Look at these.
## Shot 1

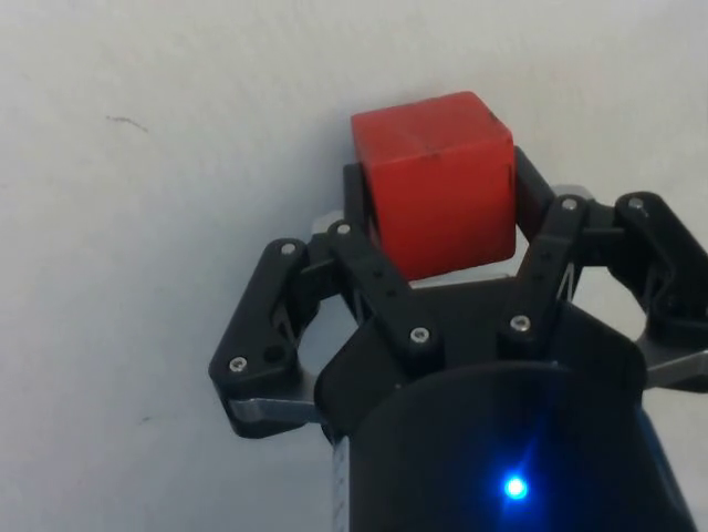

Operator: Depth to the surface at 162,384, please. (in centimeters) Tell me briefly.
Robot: 34.8 centimeters from the camera.
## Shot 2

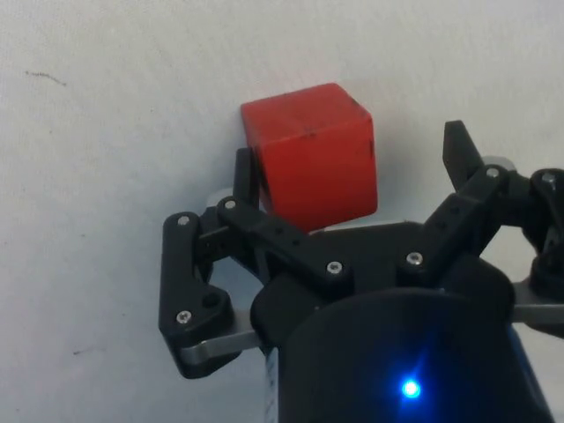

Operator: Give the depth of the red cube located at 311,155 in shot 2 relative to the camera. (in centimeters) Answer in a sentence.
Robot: It's 22.3 centimeters away.
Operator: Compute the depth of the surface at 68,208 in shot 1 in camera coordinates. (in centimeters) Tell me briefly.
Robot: 29.1 centimeters or so.
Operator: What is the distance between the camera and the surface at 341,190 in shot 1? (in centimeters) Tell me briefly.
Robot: Looks like 31.6 centimeters.
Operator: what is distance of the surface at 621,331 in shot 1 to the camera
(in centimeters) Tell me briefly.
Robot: Approximately 40.3 centimeters.
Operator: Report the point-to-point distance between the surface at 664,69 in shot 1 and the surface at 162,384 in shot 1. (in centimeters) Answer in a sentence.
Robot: My estimate is 29.2 centimeters.
